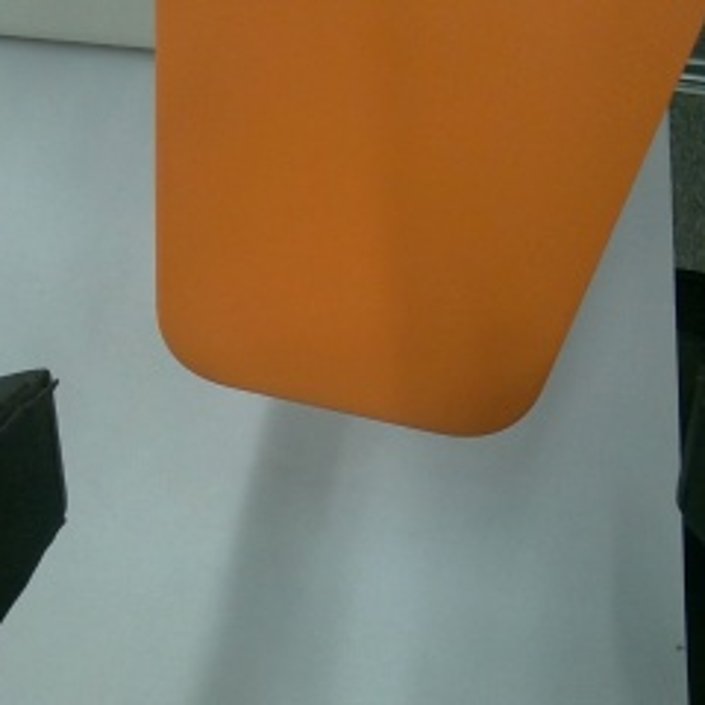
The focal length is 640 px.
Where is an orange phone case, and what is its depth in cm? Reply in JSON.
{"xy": [403, 142], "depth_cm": 9.4}
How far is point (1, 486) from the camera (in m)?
0.073
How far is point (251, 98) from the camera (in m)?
0.095
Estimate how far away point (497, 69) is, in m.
0.086
